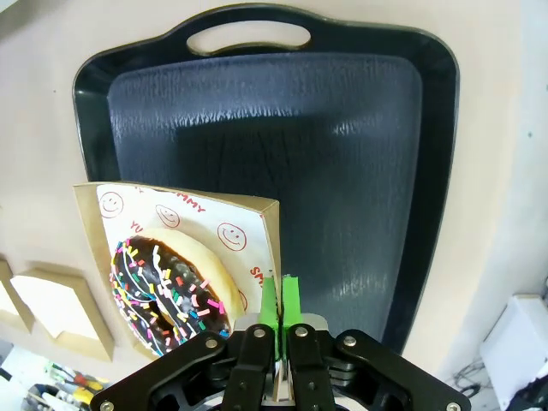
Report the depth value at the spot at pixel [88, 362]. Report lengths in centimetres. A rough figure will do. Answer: about 43 centimetres
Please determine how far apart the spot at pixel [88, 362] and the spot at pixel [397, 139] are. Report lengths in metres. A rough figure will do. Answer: about 0.57 metres
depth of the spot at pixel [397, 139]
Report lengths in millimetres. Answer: about 218 millimetres
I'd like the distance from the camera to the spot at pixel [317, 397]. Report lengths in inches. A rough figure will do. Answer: about 3 inches
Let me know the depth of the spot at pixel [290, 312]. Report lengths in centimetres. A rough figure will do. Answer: about 12 centimetres
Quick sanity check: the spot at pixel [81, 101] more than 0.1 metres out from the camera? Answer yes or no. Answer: yes
